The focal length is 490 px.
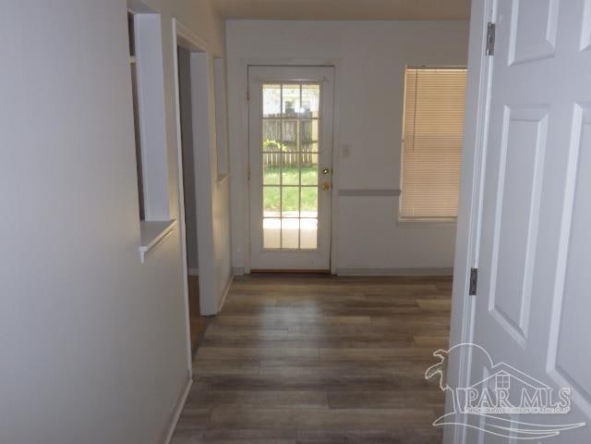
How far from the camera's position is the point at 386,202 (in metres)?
4.92

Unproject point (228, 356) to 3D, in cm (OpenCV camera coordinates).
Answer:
(-45, 91, 333)

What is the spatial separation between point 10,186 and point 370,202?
13.4 ft

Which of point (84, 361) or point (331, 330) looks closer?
point (84, 361)

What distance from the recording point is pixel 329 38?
15.2ft

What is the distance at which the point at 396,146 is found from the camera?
4.81 meters

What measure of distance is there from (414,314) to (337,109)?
204 cm

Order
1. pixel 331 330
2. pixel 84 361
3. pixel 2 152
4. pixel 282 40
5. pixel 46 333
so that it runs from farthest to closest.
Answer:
1. pixel 282 40
2. pixel 331 330
3. pixel 84 361
4. pixel 46 333
5. pixel 2 152

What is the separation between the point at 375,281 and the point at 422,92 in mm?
1877

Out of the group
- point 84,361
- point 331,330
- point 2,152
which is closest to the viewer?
point 2,152

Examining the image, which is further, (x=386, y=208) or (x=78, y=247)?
(x=386, y=208)

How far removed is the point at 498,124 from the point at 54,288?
1.29m

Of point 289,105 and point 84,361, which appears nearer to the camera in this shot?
point 84,361

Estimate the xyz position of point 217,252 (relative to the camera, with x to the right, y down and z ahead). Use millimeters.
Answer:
(-641, 254, 4059)

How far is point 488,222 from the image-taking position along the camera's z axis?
148 cm

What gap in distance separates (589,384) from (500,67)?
867 millimetres

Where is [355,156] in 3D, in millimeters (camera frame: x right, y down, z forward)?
(584, -638, 4840)

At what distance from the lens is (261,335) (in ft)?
12.0

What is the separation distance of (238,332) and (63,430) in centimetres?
240

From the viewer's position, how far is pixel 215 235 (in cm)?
397

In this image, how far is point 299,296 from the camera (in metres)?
4.46

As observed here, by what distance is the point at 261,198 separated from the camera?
4.95 meters

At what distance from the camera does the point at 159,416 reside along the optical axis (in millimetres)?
2352
